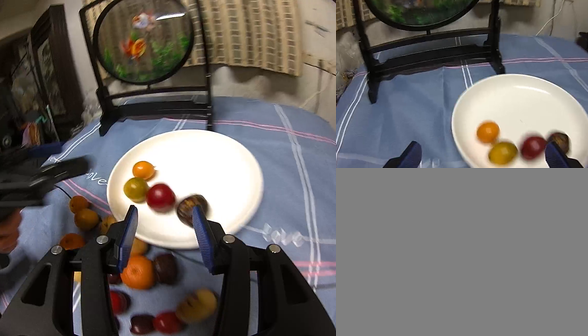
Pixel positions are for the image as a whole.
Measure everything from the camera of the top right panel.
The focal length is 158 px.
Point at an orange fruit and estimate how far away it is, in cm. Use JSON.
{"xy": [488, 131], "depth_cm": 23.3}
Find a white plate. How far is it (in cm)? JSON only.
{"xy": [523, 99], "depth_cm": 32.8}
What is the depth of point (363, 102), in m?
0.30
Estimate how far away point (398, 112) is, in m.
0.29
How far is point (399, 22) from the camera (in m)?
0.30
